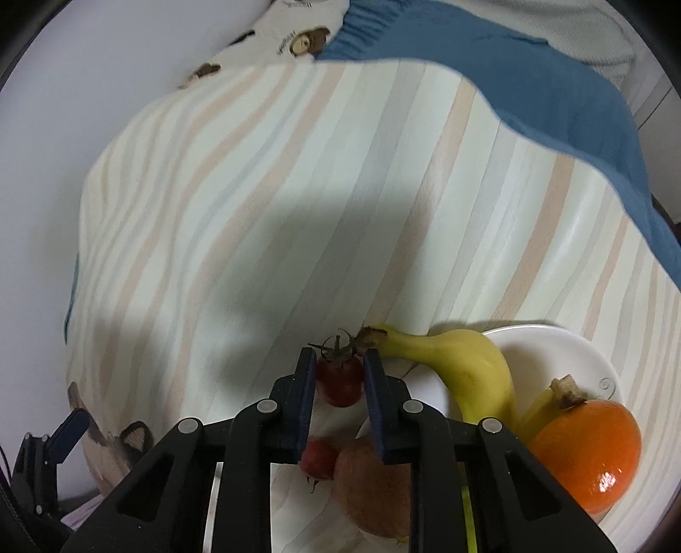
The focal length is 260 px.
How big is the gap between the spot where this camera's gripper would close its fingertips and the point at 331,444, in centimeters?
5.8

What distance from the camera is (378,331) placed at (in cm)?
13.0

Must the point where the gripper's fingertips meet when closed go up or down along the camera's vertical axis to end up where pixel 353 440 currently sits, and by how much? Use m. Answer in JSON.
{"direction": "down", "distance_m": 0.051}

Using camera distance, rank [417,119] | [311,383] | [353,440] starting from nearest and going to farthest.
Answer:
[311,383] < [417,119] < [353,440]

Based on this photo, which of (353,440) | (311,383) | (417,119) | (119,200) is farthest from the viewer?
(119,200)

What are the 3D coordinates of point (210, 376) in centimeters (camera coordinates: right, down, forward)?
(-7.8, 5.4, 14.0)

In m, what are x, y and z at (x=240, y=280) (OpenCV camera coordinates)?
(-0.055, -0.004, 0.141)

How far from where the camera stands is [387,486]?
0.096 metres

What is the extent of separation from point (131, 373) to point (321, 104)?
0.251m

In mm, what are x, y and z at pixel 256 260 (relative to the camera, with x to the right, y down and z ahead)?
(-47, -15, 143)

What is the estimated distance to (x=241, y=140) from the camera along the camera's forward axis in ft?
0.503

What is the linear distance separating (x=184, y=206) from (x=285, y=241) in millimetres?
79

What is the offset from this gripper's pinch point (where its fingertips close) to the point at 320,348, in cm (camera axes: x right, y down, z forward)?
(-1.1, -0.4, 1.1)

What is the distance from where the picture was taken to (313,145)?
148 millimetres

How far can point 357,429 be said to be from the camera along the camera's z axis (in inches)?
5.43

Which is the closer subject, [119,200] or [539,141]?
[539,141]

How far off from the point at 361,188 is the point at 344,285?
5.4cm

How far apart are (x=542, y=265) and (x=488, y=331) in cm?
5.7

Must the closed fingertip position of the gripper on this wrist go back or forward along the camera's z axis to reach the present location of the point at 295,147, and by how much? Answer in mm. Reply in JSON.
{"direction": "forward", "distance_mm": 22}

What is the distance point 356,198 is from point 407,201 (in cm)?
3.0

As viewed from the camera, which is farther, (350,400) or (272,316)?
(272,316)

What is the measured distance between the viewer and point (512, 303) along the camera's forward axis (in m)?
0.130

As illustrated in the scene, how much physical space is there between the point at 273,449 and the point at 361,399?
0.085 metres

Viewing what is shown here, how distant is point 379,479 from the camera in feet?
0.322

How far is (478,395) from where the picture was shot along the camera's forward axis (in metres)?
0.109

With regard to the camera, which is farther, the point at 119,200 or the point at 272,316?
the point at 119,200

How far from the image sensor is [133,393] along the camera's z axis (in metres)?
0.156
